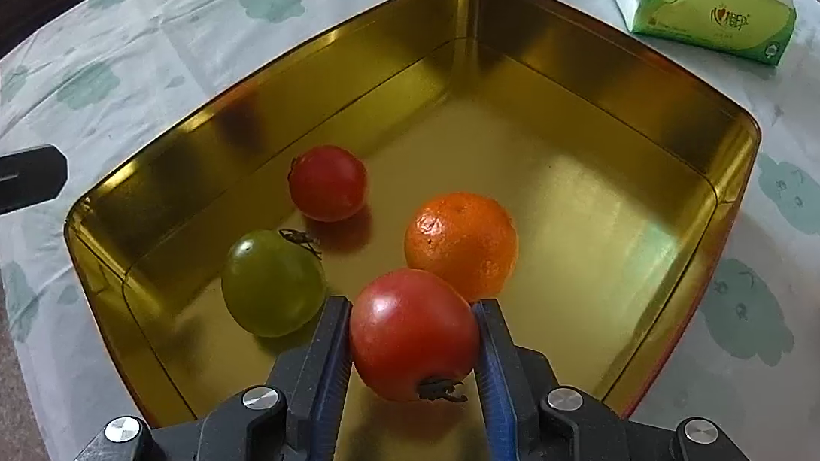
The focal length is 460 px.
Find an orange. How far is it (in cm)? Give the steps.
Location: (461, 246)
Opposite edges: (414, 212), (513, 269)
Size in the image = √((513 − 414)² + (269 − 212)²) = 114 px
Actual size ≈ 3.9 cm
Distance = focal length × actual size ÷ size in the image = 460 × 3.9 ÷ 114 = 15.7 cm
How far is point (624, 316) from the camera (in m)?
0.16
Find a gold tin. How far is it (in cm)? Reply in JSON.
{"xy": [596, 73], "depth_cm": 21.5}
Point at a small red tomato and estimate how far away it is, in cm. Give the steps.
Location: (327, 183)
Opposite edges: (288, 185), (367, 185)
Size in the image = 367 − 288 = 79 px
Actual size ≈ 3.1 cm
Distance = focal length × actual size ÷ size in the image = 460 × 3.1 ÷ 79 = 18.1 cm
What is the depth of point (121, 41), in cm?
29.2
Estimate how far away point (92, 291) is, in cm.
12.5
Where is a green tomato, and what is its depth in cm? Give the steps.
Location: (273, 283)
Opposite edges: (260, 230), (287, 335)
Size in the image = √((287 − 260)² + (335 − 230)²) = 108 px
Actual size ≈ 3.7 cm
Distance = focal length × actual size ÷ size in the image = 460 × 3.7 ÷ 108 = 15.8 cm
